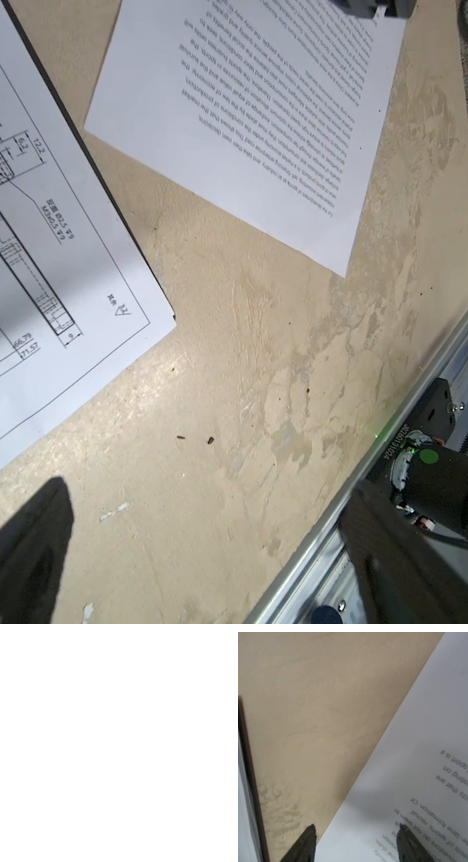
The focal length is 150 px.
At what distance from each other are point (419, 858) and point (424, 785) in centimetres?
3.7

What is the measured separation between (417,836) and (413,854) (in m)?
0.026

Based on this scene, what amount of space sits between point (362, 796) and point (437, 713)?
7.0cm

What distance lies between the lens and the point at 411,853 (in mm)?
71

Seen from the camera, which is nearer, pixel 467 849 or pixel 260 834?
pixel 467 849

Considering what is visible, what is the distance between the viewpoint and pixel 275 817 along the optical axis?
5.90 inches

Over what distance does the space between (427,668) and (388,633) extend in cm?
3.5

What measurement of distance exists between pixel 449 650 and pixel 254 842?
226 millimetres

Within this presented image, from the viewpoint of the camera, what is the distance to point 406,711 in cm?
9.5

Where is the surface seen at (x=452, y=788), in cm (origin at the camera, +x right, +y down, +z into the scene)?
(5.7, 2.2, 8.4)

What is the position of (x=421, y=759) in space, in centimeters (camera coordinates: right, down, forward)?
(4.2, 0.7, 9.1)

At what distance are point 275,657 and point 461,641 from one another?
15.2 centimetres

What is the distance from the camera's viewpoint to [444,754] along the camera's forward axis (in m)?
0.086

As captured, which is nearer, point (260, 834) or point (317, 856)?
point (317, 856)

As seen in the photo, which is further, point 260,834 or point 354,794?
point 260,834

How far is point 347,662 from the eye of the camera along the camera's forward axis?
11.4cm

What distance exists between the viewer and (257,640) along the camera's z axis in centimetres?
16.2

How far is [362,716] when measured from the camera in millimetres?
109

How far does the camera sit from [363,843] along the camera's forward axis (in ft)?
0.354

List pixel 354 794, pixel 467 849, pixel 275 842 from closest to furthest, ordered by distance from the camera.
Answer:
1. pixel 467 849
2. pixel 354 794
3. pixel 275 842

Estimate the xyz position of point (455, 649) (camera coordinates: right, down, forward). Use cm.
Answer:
(5.8, -5.1, 8.4)

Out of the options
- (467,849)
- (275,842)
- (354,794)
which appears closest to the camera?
(467,849)

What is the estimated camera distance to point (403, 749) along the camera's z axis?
0.316 ft
